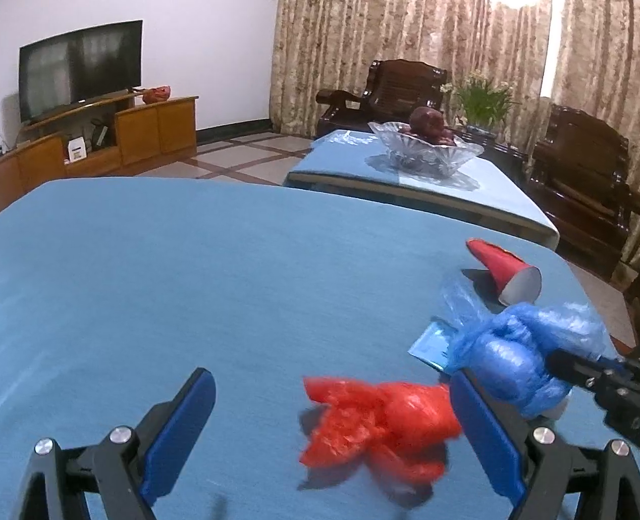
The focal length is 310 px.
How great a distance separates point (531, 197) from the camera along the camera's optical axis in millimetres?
1592

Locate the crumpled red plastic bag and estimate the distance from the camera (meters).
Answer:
[376,422], 0.154 meters

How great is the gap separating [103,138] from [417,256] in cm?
286.3

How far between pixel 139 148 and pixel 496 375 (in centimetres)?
282.6

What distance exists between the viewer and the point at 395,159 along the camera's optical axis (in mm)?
672

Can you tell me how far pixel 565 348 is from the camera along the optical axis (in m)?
0.14

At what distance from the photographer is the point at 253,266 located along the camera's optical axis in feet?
1.02

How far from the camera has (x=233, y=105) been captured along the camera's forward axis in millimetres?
3246

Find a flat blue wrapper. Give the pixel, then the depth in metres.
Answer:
(432,345), 0.236 metres

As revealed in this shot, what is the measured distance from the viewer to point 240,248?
341mm

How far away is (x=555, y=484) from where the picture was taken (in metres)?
0.04

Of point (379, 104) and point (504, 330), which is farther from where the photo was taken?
point (379, 104)

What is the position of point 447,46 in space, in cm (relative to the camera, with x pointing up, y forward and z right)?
(192.3, 209.0, 108.4)

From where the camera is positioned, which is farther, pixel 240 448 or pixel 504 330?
pixel 504 330

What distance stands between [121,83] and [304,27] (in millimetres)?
2127

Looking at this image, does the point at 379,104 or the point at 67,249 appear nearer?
the point at 67,249

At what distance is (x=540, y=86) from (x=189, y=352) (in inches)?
112.94

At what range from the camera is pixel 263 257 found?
1.073 feet

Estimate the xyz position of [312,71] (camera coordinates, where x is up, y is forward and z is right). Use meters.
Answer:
(2.166, 3.097, -0.103)
